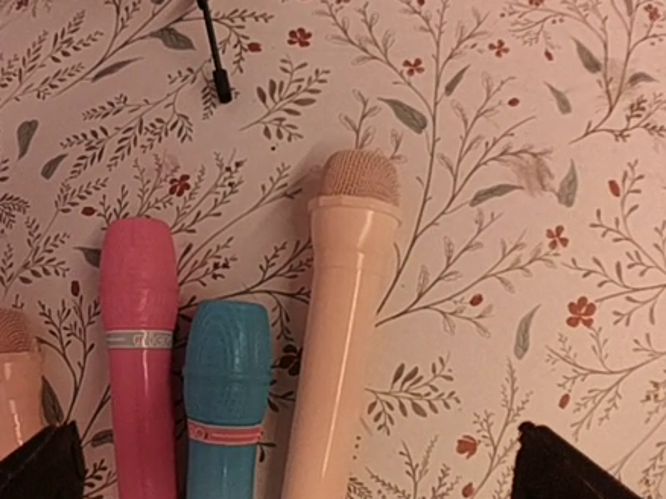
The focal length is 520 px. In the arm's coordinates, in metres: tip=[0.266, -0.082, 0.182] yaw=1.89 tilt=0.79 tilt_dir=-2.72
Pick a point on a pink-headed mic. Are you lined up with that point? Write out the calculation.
Pink-headed mic: at (137, 286)
Going straight down, the gripper lands at: (328, 411)
Error right in the picture: about -0.096 m
Error up in the picture: about 0.060 m
Picture right, in the arm's axes = (cos(yaw), sin(yaw)) = (cos(1.89), sin(1.89)) = (-0.314, 0.949)
Picture up, in the arm's axes = (-sin(yaw), cos(yaw)) = (-0.949, -0.314)
Move = error right * picture right + error up * picture up = -0.096 * (-0.314, 0.949) + 0.060 * (-0.949, -0.314) = (-0.027, -0.110) m
Target = tip + move = (0.266, -0.082) + (-0.027, -0.110) = (0.239, -0.192) m
Distance to move = sqrt((-0.027)^2 + (-0.110)^2) = 0.113 m
Lined up (within 0.02 m)? 0.113 >= 0.02, so no
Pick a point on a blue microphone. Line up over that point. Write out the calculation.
Blue microphone: at (228, 350)
Going straight down, the gripper lands at: (328, 411)
Error right in the picture: about -0.046 m
Error up in the picture: about 0.029 m
Picture right, in the arm's axes = (cos(yaw), sin(yaw)) = (cos(1.89), sin(1.89)) = (-0.314, 0.949)
Picture up, in the arm's axes = (-sin(yaw), cos(yaw)) = (-0.949, -0.314)
Move = error right * picture right + error up * picture up = -0.046 * (-0.314, 0.949) + 0.029 * (-0.949, -0.314) = (-0.013, -0.053) m
Target = tip + move = (0.266, -0.082) + (-0.013, -0.053) = (0.253, -0.135) m
Distance to move = sqrt((-0.013)^2 + (-0.053)^2) = 0.055 m
Lined up before the move (within 0.02 m)? 0.055 >= 0.02, so no
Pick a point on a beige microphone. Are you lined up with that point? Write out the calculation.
Beige microphone: at (2, 347)
Going straight down, the gripper lands at: (328, 411)
Error right in the picture: about -0.179 m
Error up in the picture: about 0.023 m
Picture right, in the arm's axes = (cos(yaw), sin(yaw)) = (cos(1.89), sin(1.89)) = (-0.314, 0.949)
Picture up, in the arm's axes = (-sin(yaw), cos(yaw)) = (-0.949, -0.314)
Move = error right * picture right + error up * picture up = -0.179 * (-0.314, 0.949) + 0.023 * (-0.949, -0.314) = (0.034, -0.177) m
Target = tip + move = (0.266, -0.082) + (0.034, -0.177) = (0.300, -0.259) m
Distance to move = sqrt(0.034^2 + (-0.177)^2) = 0.180 m
Lined up (within 0.02 m)? 0.180 >= 0.02, so no
